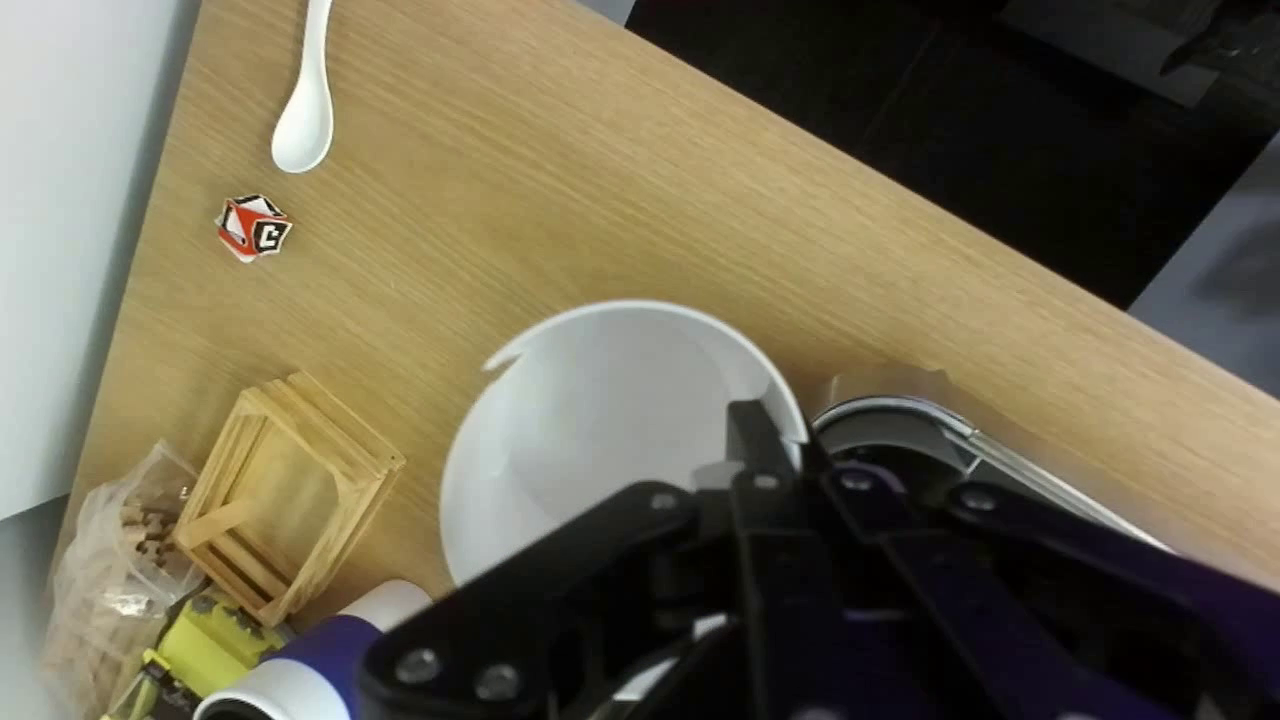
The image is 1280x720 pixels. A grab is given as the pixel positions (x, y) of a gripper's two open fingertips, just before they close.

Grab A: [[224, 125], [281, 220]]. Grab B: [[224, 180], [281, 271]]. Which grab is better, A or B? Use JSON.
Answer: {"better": "B", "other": "slips"}

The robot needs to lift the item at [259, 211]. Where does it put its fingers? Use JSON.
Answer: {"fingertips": [[248, 181], [267, 274]]}

